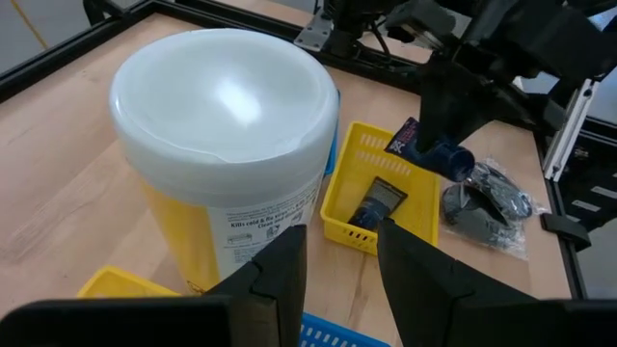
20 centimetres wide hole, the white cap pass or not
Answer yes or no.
Yes

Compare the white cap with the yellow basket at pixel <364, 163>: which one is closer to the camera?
The white cap

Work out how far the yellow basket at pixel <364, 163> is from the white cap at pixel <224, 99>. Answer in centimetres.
Roughly 28.9 centimetres

